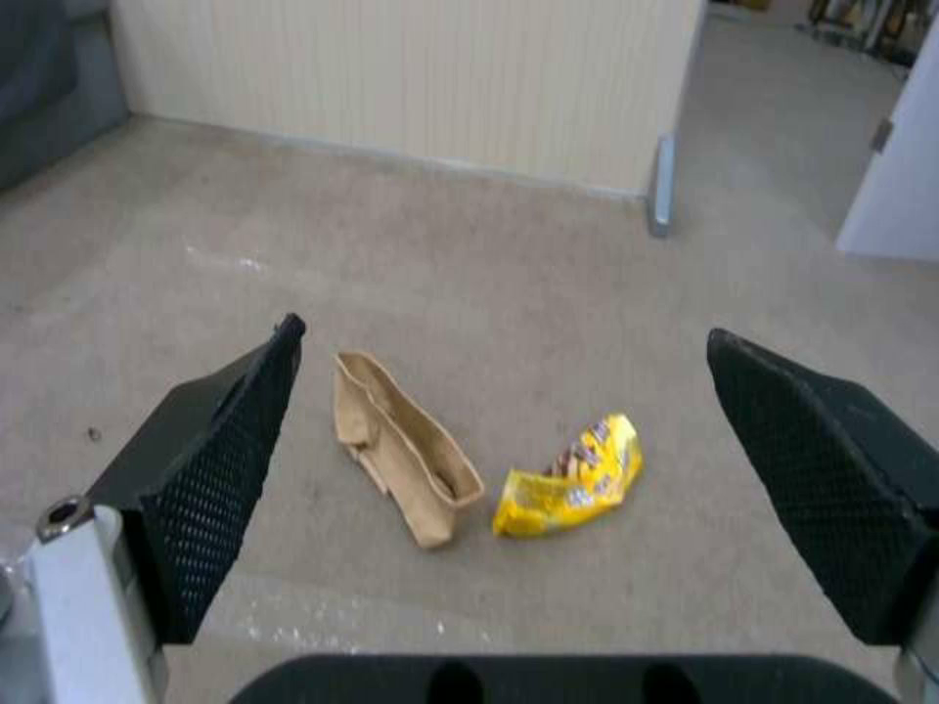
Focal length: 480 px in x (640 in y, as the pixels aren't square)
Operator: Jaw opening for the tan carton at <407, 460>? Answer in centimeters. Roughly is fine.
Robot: 9 cm.
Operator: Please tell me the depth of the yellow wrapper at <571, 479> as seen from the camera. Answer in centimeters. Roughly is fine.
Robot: 51 cm.
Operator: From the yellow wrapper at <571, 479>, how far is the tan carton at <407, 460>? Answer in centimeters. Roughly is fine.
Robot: 17 cm.
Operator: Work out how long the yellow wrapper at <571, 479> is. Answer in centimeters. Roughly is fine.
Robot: 19 cm.
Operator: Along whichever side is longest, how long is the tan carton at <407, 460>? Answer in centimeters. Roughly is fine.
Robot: 20 cm.
